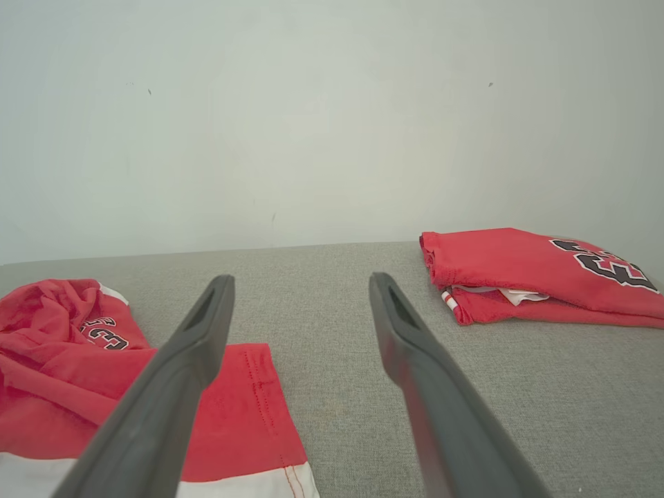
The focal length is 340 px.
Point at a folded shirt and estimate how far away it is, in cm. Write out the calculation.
Location: (528, 277)
Endpoints: (429, 275), (648, 280)
Span in the image = √((648 - 429)² + (280 - 275)²) = 219 px
Physical span ≈ 21.7 cm
Distance = focal length × physical span / span in the image = 340 × 21.7 / 219 = 33.7 cm
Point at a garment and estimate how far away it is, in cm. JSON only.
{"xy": [43, 366], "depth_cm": 23.0}
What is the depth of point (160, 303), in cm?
37.4
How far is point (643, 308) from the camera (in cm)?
28.6
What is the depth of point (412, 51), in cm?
52.5
